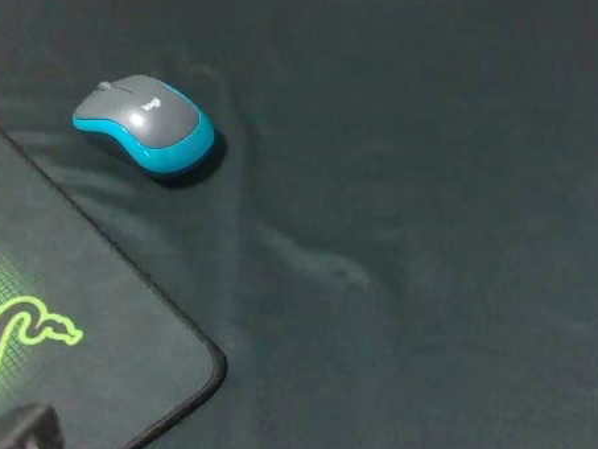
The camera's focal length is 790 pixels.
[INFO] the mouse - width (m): 0.05
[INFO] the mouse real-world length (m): 0.08
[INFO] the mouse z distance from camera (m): 0.46
